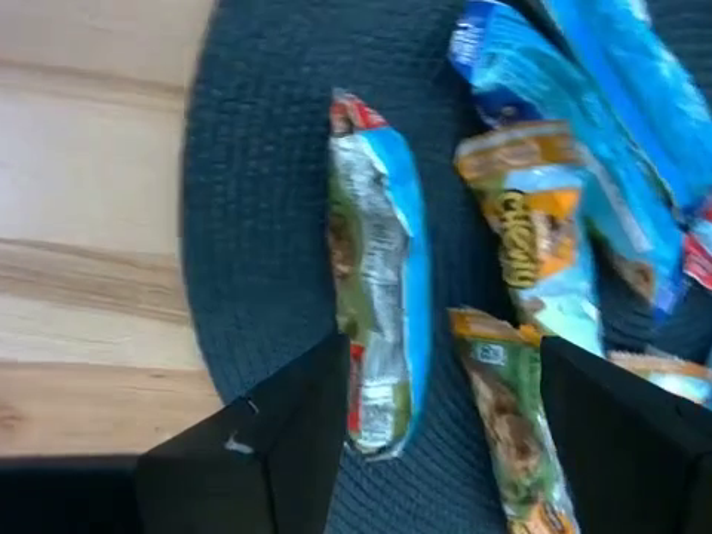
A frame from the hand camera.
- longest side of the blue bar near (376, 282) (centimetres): 12
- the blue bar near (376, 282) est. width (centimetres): 3
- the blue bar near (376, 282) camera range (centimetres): 15
